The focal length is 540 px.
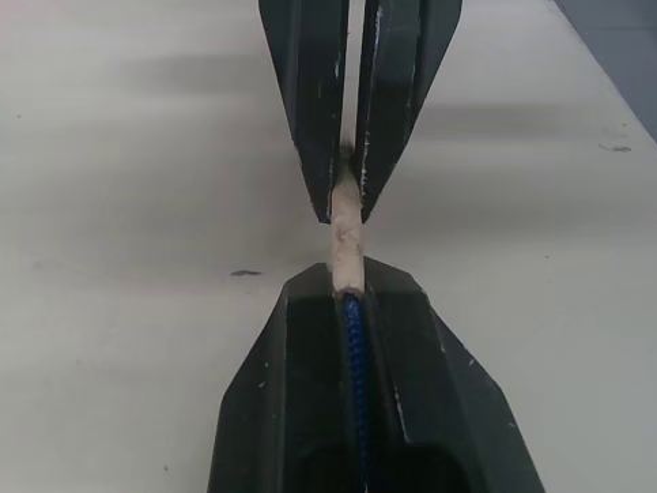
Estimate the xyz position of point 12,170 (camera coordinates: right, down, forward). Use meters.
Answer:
(-0.085, -0.020, 0.135)

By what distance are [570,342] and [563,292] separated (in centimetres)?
1.2

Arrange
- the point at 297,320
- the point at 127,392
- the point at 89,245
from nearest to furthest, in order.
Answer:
the point at 297,320, the point at 127,392, the point at 89,245

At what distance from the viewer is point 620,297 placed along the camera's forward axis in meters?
0.111

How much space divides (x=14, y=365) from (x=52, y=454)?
21 millimetres

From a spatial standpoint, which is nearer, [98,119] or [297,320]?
[297,320]

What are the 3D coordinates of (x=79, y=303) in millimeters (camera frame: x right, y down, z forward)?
(-53, 12, 109)

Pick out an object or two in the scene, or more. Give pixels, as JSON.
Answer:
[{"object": "lace", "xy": [344, 259]}]

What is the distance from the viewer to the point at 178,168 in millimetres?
133

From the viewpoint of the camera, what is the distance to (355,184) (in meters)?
0.103

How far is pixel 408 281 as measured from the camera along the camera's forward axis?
84 mm

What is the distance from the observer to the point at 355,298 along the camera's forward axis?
82mm

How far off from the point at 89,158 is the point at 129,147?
0.011m

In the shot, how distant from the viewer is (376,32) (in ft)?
0.296

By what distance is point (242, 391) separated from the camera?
6.8cm

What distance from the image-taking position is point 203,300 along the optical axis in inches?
4.27

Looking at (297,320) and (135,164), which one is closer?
(297,320)

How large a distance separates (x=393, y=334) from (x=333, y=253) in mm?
26
